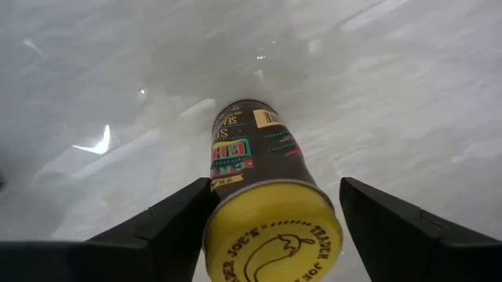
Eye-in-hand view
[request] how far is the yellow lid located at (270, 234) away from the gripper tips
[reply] Estimated at 30 mm.
